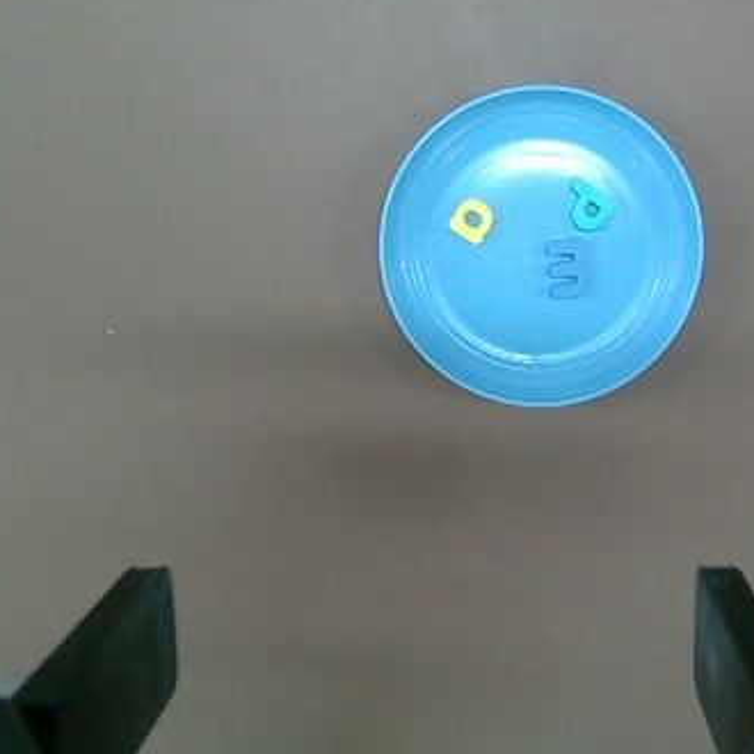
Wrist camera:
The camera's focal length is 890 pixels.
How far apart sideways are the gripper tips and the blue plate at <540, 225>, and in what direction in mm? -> 39 millimeters to the right
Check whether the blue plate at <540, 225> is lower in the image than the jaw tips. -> no
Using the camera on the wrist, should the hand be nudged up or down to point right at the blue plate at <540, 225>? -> up
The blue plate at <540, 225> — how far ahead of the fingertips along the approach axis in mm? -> 399 millimeters
